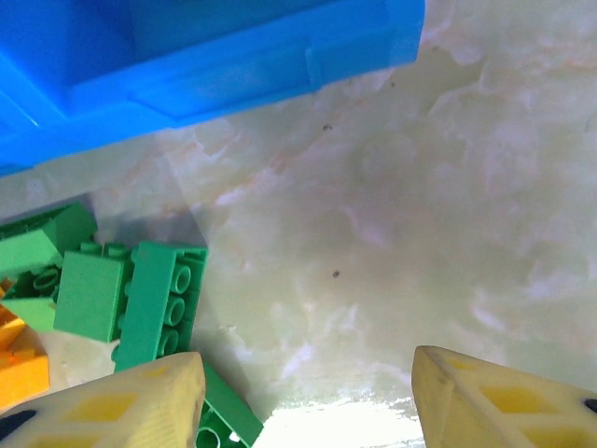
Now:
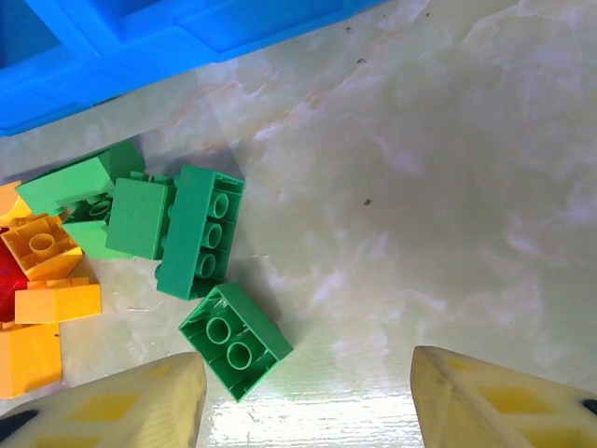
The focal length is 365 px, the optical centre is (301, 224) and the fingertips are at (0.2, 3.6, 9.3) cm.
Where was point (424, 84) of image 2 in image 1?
[391, 155]
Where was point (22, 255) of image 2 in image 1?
out of view
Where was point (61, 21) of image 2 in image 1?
out of view
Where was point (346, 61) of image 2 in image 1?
[312, 126]
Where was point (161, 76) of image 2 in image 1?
[113, 139]
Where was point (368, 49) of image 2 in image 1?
[334, 116]
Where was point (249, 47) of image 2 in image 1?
[211, 115]
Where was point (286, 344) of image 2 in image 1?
[256, 422]
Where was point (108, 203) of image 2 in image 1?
[56, 272]
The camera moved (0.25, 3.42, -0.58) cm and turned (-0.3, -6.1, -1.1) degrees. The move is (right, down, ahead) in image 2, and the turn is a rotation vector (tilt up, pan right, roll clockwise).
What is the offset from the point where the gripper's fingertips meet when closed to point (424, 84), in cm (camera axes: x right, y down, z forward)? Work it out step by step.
Same point in image 1: (391, 155)
Lens distortion: small
Without the rotation = (391, 155) rotated by (0.3, 6.1, 1.1) degrees = (435, 153)
Disparity in y = 153 - 84 = 69 px
Pixels from centre = 153 - 224 = -71 px
Depth = (focal length × move down - pixels from centre × move ahead) / disparity = (365 × 3.42 - (-71) × (-0.58)) / 69 = (1248.3 - 41.18) / 69 = 1207.12 / 69 = 17.5 cm
Right of the camera = (x - centre x) × depth / focal length = (424 - 301) × 17.5 / 365 = 5.9 cm
Down from the camera = (y - centre y) × depth / focal length = (84 - 224) × 17.5 / 365 = -6.7 cm
From the fingertips = (right, down, depth) - fingertips = (5.9, -6.7, 17.5) - (0.2, 3.6, 9.3) = (5.7, -10.3, 8.2) cm
Between the fingers? no
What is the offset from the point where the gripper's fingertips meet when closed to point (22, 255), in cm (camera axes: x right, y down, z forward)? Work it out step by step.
Same point in image 1: out of view, so can't triangulate
Depth by eye ≈ 21.9 cm
Right of the camera ≈ -17.0 cm
Down from the camera ≈ 1.9 cm
From the fingertips = (right, down, depth) - fingertips = (-17.0, 1.9, 21.9) - (0.2, 3.6, 9.3) = (-17.2, -1.7, 12.6) cm
Between the fingers? no
